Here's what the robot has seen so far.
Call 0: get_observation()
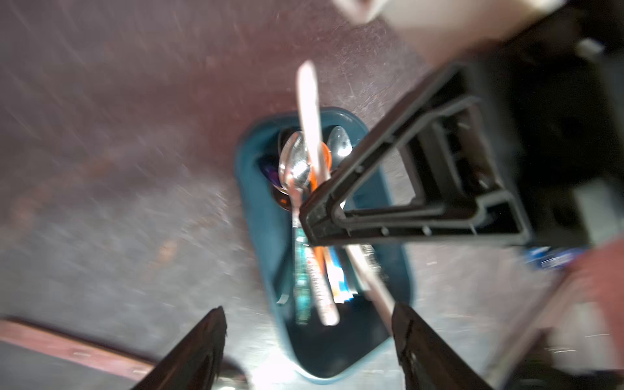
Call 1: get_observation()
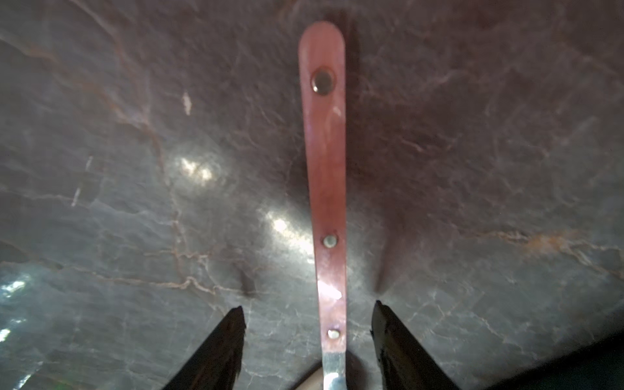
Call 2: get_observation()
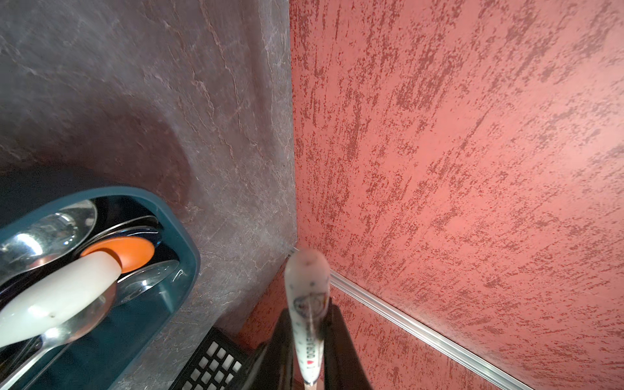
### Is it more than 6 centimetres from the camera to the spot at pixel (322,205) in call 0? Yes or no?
yes

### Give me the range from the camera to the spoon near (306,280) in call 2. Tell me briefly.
The depth is 7.6 centimetres.

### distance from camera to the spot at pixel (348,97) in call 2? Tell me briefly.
Estimated at 34.4 centimetres.

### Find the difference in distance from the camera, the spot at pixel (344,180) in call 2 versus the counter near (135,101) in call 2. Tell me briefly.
The gap is 28.7 centimetres.

